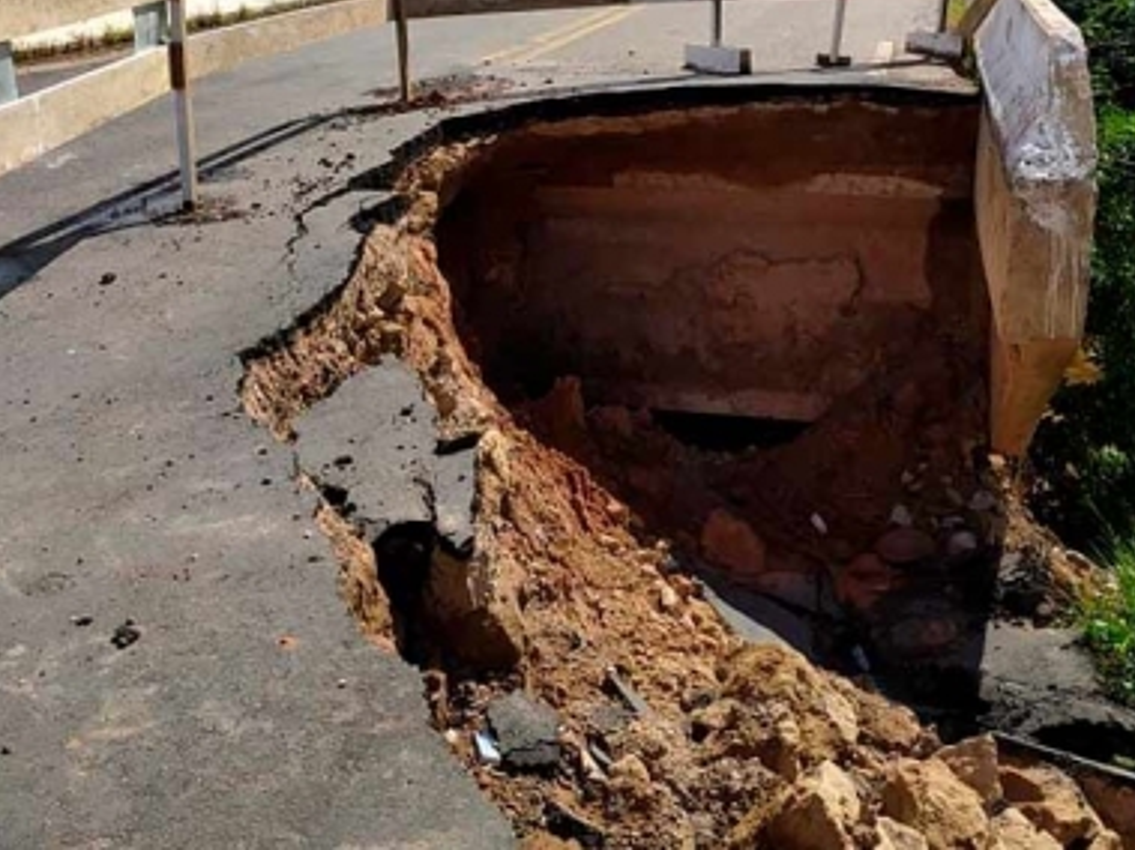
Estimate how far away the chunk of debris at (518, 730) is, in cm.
349.4
